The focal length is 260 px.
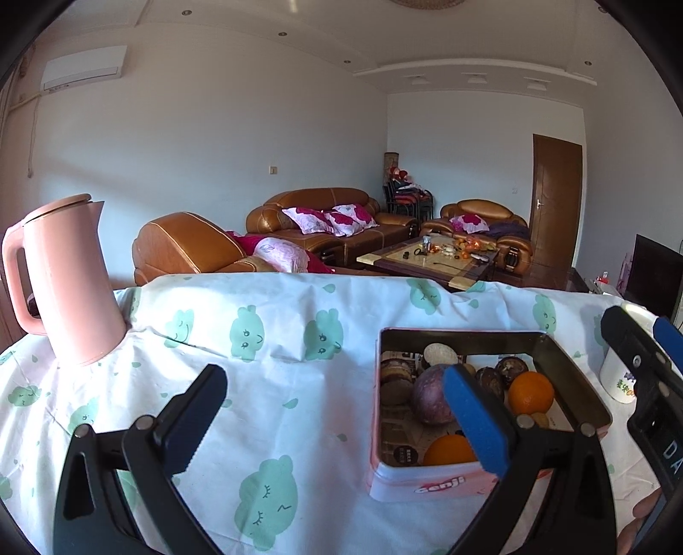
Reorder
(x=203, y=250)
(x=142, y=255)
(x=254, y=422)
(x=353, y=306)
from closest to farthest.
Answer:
(x=254, y=422), (x=353, y=306), (x=203, y=250), (x=142, y=255)

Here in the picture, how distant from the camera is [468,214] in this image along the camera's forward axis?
326.5cm

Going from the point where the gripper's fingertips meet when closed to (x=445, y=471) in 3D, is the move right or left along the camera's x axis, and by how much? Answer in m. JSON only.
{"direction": "right", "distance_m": 0.061}

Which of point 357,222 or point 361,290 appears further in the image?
point 357,222

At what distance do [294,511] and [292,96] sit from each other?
3.410 m

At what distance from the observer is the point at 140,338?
10.77 inches

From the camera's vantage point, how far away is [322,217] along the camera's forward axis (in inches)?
98.58

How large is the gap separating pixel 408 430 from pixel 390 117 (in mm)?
5046

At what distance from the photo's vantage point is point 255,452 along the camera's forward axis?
16.2 centimetres

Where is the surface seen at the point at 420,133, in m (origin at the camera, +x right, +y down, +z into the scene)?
(1.485, -2.731, 3.716)

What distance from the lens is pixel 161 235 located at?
1067 mm

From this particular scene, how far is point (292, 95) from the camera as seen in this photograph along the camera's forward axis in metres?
2.432

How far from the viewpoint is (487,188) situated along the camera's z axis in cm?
338.3

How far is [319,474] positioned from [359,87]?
179.36 inches

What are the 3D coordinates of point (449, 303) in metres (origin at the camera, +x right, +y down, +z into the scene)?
(0.130, 0.012, 0.272)

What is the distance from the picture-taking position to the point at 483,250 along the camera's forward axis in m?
1.949

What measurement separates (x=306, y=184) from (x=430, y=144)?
2381mm

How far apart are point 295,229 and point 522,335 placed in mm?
2325

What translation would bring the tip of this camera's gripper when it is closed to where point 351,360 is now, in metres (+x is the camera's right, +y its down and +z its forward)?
(0.019, 0.037, 0.136)

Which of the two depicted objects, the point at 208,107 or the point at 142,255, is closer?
the point at 142,255

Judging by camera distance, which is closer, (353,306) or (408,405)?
(408,405)

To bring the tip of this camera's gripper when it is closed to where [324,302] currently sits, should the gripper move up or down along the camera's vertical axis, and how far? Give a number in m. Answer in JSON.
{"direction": "up", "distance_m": 0.023}

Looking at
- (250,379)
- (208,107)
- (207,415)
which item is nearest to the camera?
(207,415)

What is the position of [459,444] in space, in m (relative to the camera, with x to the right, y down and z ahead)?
(0.081, 0.098, 0.133)

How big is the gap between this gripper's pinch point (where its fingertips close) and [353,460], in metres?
0.090

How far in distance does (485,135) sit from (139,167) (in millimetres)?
4556

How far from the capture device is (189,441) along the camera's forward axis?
0.064 meters
